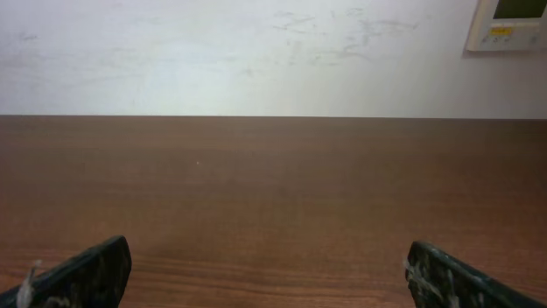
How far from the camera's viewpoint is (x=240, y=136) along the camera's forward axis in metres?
0.549

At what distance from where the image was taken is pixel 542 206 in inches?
14.47

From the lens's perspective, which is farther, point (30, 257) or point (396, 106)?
point (396, 106)

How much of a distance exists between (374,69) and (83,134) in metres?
0.602

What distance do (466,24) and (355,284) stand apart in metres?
0.515

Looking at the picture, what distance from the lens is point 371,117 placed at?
0.620 metres

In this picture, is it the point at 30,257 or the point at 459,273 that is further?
the point at 30,257

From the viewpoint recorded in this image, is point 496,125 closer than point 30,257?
No

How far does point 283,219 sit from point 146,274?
16.1 centimetres

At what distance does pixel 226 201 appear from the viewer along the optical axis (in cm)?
38.3

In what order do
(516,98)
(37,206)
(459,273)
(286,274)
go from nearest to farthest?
(459,273) < (286,274) < (37,206) < (516,98)

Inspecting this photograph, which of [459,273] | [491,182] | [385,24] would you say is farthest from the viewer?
[385,24]

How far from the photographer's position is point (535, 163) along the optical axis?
1.498 feet

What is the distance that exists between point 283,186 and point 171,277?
0.189 metres

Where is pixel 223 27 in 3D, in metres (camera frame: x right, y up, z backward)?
(-0.096, 0.244, -0.543)

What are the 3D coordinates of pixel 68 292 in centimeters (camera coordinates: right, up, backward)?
(-4.7, -3.2, -6.5)

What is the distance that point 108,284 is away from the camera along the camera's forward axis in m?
0.081

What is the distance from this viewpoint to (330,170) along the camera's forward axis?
17.53 inches

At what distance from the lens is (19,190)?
16.12 inches

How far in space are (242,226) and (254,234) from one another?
2.0 centimetres

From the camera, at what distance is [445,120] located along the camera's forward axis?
0.607 metres

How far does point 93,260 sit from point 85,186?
414 mm

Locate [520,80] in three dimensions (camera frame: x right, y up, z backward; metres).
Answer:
(0.489, 0.145, -0.562)
